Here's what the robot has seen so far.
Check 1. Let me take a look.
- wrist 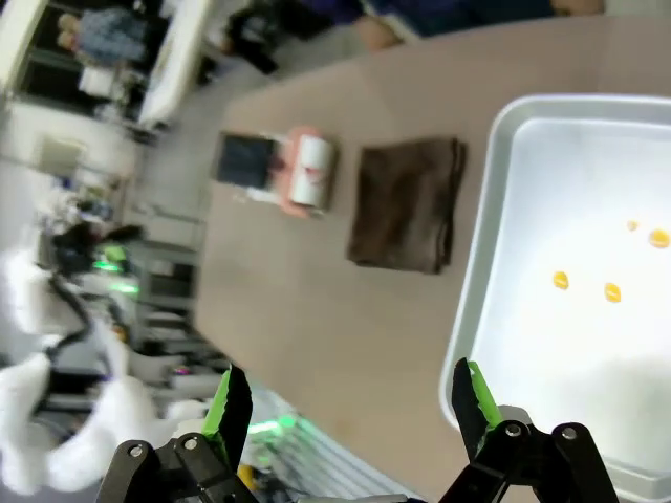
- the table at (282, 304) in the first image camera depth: 65.8 centimeters.
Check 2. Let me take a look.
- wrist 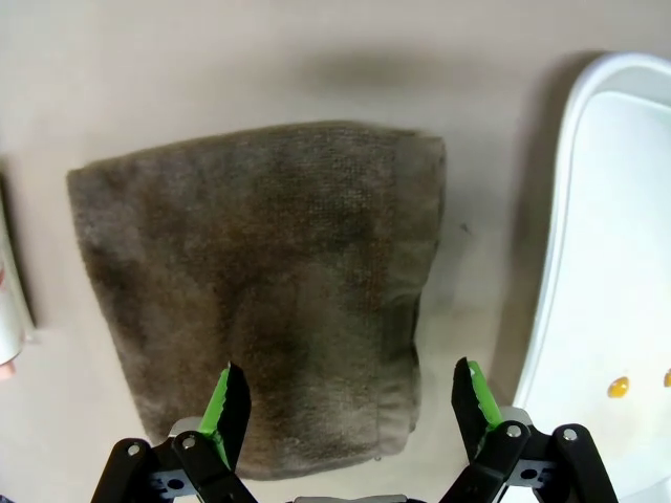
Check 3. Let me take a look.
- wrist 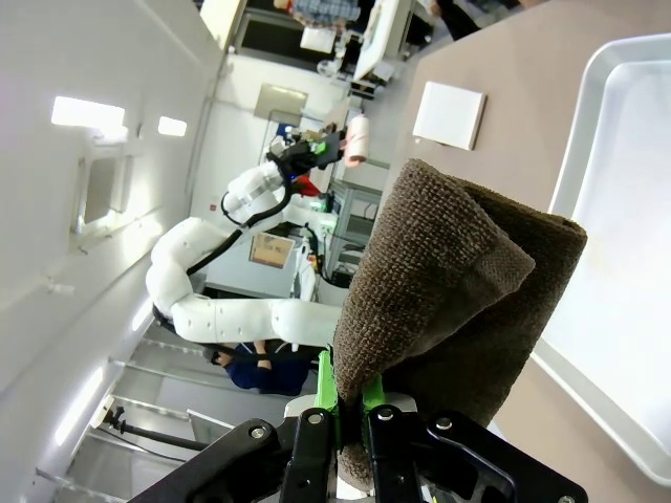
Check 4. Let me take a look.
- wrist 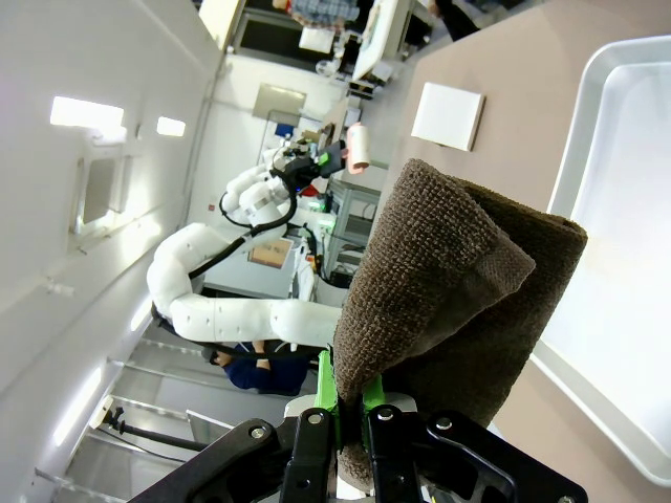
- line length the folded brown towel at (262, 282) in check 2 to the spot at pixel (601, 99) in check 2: 16.9 centimeters.
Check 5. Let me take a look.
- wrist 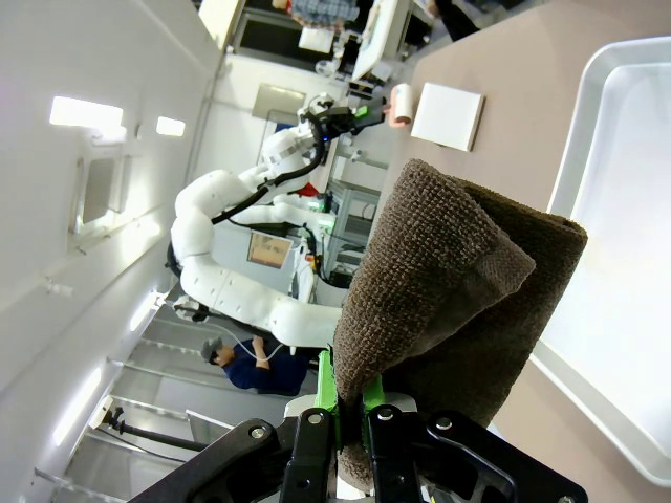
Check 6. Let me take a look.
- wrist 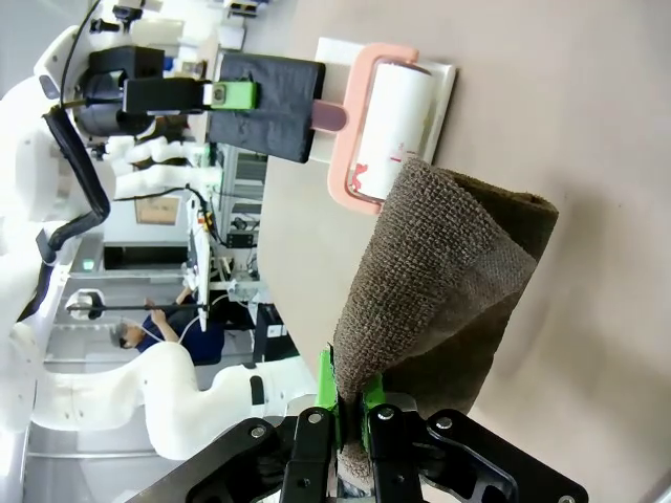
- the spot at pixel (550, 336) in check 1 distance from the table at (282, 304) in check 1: 44.8 centimeters.
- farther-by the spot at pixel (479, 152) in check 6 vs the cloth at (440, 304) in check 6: 14.3 centimeters.
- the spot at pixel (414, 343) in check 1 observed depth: 45.2 centimeters.
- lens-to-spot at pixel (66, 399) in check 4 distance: 245.9 centimeters.
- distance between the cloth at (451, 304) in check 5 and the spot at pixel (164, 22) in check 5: 404.1 centimeters.
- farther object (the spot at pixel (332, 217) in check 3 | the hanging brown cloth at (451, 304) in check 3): The spot at pixel (332, 217) in check 3.
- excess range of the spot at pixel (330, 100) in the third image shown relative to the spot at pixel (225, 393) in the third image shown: 168.0 centimeters.
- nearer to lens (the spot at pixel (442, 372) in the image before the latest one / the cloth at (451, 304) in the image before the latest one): The cloth at (451, 304) in the image before the latest one.
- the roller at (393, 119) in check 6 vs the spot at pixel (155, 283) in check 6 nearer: The roller at (393, 119) in check 6.
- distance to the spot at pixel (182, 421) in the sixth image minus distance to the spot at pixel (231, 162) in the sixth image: -132.8 centimeters.
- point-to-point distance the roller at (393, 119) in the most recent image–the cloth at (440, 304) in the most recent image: 19.3 centimeters.
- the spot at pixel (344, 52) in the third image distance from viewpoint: 442.3 centimeters.
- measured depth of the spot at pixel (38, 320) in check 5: 205.1 centimeters.
